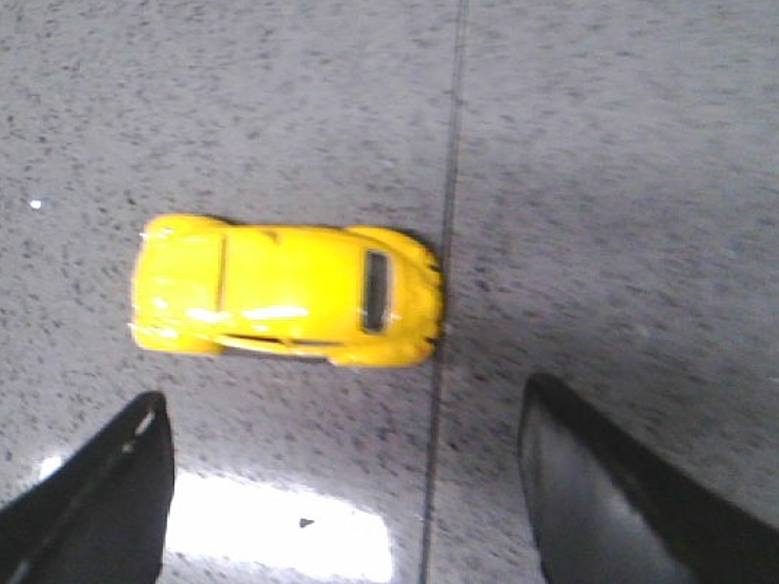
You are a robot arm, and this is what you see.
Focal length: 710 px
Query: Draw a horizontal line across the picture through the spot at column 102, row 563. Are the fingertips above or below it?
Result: above
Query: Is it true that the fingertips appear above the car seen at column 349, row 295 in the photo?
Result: no
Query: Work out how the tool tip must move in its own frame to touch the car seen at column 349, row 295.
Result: left 0.1 cm, down 2.2 cm, forward 10.3 cm
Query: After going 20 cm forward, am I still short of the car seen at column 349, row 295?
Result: no
